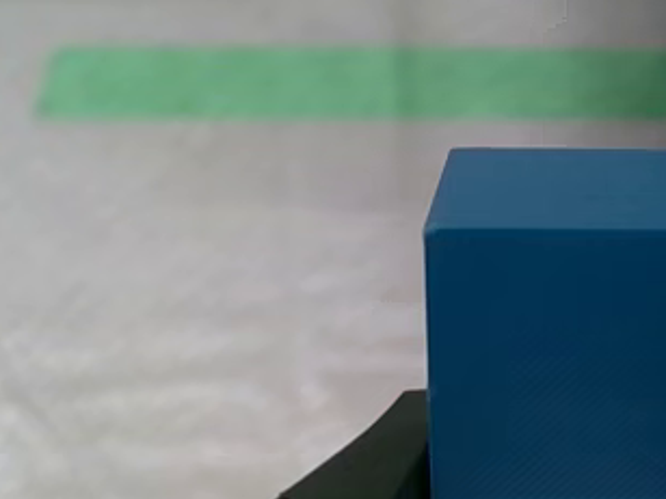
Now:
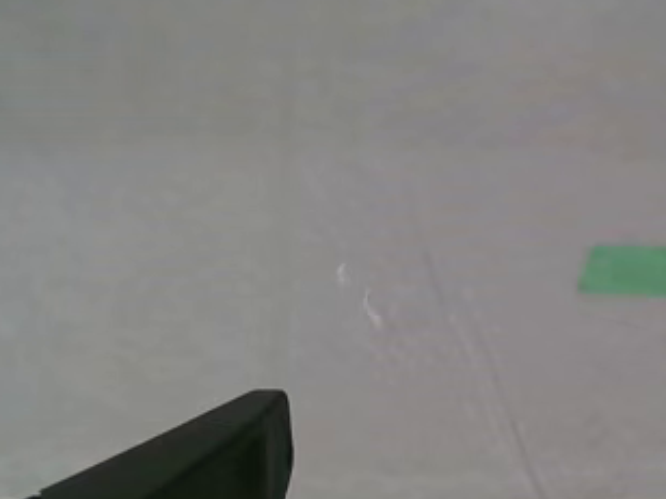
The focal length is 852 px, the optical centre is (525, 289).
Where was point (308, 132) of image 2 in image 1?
out of view
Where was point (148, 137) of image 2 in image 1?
out of view
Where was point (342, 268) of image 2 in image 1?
out of view
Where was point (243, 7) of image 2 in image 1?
out of view
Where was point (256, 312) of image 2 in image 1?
out of view
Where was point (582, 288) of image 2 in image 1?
[41, 108]
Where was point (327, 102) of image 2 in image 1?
out of view
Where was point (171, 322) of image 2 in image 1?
out of view
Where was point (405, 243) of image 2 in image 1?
out of view
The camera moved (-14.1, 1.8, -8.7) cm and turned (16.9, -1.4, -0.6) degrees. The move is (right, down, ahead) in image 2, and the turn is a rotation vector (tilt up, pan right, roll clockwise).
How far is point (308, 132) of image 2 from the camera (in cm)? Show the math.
In image 1: out of view, so can't triangulate
Depth by eye ≈ 31.8 cm
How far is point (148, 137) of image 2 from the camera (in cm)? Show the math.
In image 1: out of view, so can't triangulate
Depth by eye ≈ 31.7 cm
